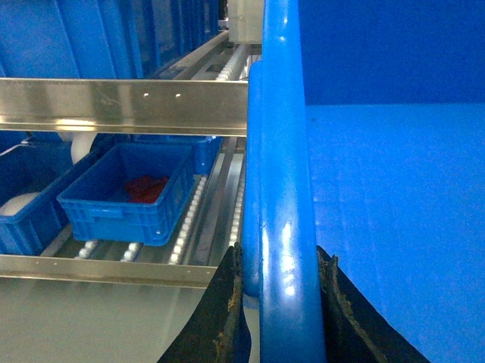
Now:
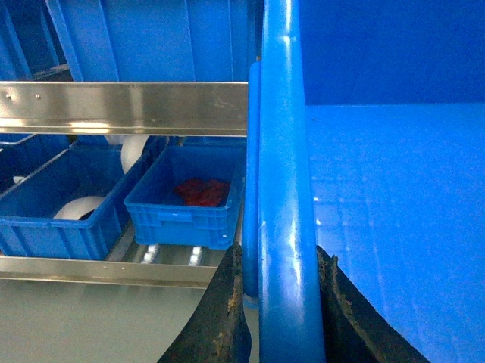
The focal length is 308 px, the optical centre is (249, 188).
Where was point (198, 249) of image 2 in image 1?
[134, 245]
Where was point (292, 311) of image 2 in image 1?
moved
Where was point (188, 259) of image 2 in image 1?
[122, 254]
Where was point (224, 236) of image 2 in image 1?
[158, 232]
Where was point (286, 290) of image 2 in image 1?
moved
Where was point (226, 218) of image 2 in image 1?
[157, 214]
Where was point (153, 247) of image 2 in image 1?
[90, 243]
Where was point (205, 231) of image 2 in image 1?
[138, 227]
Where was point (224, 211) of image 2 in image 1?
[154, 207]
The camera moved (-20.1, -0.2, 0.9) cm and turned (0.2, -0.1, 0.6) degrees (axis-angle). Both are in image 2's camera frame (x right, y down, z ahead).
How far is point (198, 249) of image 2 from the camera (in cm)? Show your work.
Match in image 1: (134, 245)
Lens distortion: small
Corrected for the turn = (134, 245) rotated by (-0.2, 0.1, -0.6) degrees = (135, 247)
Shift in x = 135 - 198 = -63 px
Pixels from centre = 135 - 249 = -114 px
Depth = (focal length · move right - pixels from centre · move ahead) / shift = (308 · (-20.1) - (-114) · 0.9) / (-63) = (-6190.8 - (-102.6)) / (-63) = -6088.2 / (-63) = 96.6 cm
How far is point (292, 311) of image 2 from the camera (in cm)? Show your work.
Match in image 1: it moved, so can't triangulate
Depth ≈ 7.2 cm
